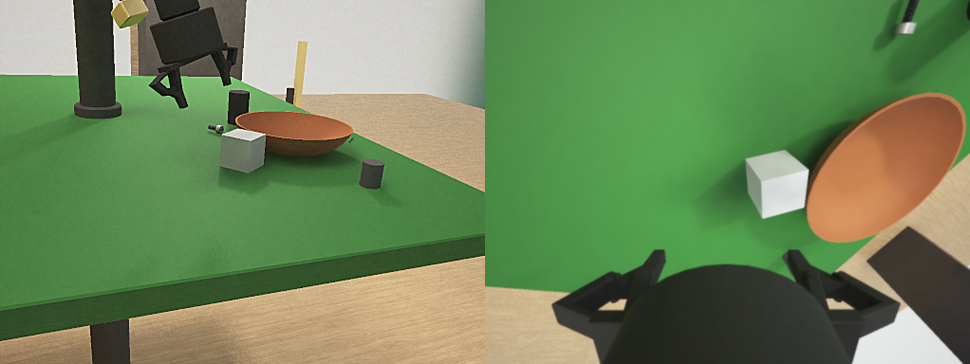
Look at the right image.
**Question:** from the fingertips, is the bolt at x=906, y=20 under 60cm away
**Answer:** yes

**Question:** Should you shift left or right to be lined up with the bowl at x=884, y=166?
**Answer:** Easy: right.

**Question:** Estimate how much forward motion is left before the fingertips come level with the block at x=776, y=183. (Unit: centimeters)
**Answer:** I'd say 6.9cm.

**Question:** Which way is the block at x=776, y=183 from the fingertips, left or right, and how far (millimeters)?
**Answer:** 46mm to the right, approximately.

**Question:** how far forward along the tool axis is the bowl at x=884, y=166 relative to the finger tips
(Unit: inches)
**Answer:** 6.2in or so.

